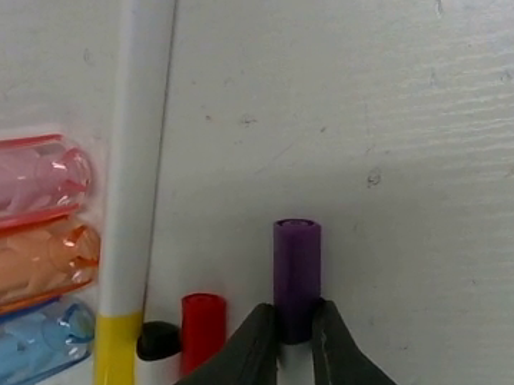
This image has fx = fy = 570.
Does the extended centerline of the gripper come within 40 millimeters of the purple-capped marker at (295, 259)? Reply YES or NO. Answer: YES
